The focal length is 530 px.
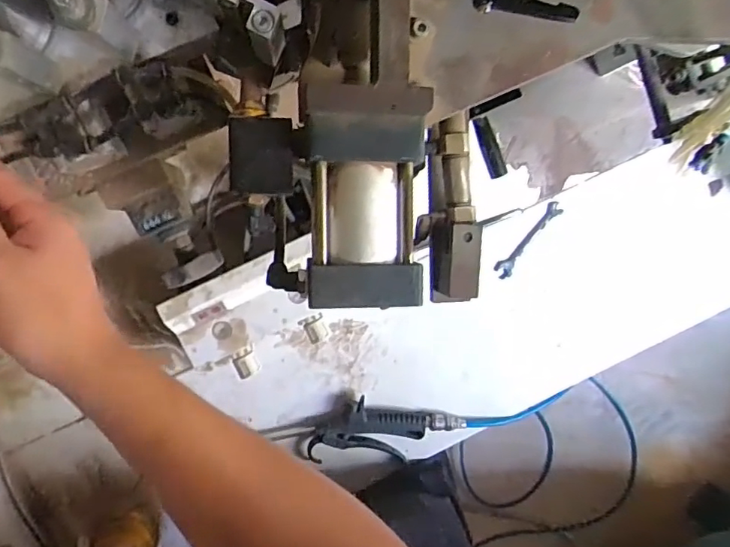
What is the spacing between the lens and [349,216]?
0.34 meters

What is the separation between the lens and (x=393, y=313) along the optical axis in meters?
0.73

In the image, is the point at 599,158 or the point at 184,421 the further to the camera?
the point at 599,158

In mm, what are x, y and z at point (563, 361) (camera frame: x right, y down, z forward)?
(284, 126, 754)

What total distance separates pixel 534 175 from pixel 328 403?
429 mm

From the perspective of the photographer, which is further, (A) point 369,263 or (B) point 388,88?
(A) point 369,263

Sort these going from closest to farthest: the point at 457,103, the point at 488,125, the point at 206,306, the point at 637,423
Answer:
the point at 457,103
the point at 206,306
the point at 488,125
the point at 637,423

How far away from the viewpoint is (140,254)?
2.258 feet

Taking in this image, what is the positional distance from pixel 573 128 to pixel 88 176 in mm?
613

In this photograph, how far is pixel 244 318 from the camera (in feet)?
2.07

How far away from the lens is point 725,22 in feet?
1.39

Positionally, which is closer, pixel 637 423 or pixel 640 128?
pixel 640 128

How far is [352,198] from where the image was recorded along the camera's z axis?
338 millimetres

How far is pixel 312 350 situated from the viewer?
0.72m

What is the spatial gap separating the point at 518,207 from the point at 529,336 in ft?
0.66

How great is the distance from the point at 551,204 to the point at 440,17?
414mm

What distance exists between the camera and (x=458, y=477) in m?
1.38

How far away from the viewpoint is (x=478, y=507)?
1.38m

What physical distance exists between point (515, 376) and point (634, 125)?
0.40 m

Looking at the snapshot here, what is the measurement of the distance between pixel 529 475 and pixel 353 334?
0.92 m

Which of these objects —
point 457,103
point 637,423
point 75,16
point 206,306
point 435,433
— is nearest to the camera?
point 75,16

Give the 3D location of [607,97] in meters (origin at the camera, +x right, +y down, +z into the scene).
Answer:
(0.345, -0.250, 0.750)

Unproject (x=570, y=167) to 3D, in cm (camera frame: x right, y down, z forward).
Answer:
(29.3, -15.0, 75.3)
